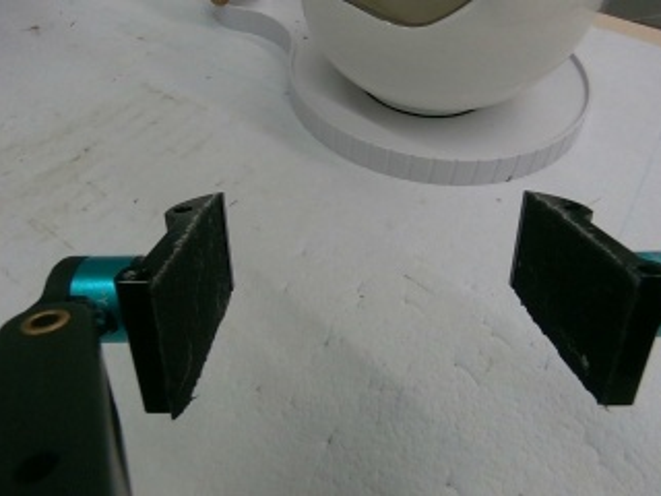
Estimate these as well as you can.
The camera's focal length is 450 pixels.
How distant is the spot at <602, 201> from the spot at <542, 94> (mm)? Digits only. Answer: 70
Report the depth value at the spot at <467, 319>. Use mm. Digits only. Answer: 167
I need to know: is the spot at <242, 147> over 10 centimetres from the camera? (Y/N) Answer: Y
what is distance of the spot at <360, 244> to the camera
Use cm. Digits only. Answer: 18.9
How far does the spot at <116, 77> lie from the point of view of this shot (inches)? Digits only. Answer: 10.4
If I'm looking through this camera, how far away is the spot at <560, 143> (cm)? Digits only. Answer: 21.6
